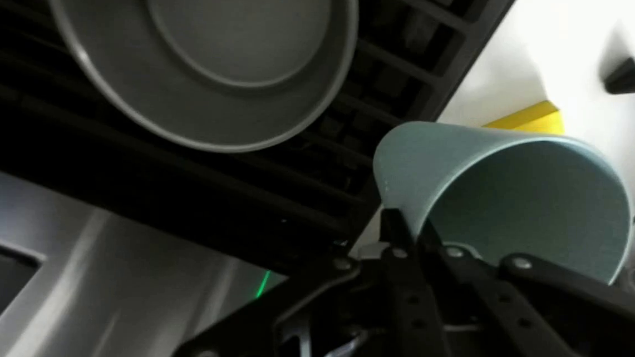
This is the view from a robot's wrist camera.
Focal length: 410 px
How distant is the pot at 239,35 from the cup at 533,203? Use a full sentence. distance from the cup at 533,203 to the pot at 239,35 is roughly 11.1 in
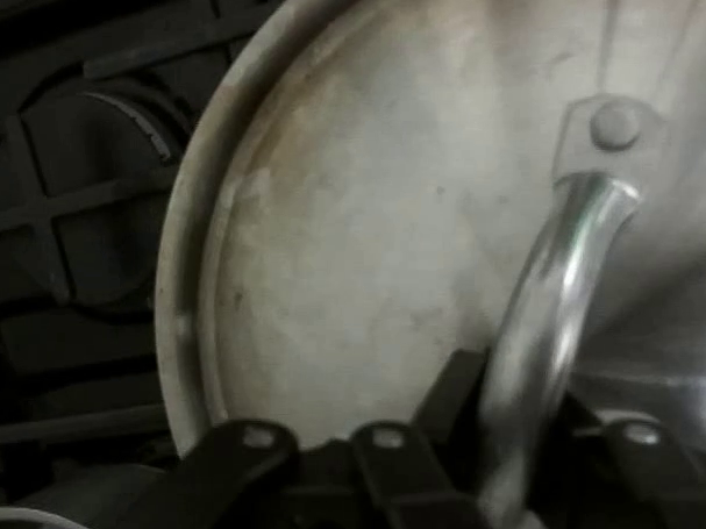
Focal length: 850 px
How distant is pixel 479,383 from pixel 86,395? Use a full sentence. distance from pixel 86,395 to pixel 479,383 is roughly 12.8 in
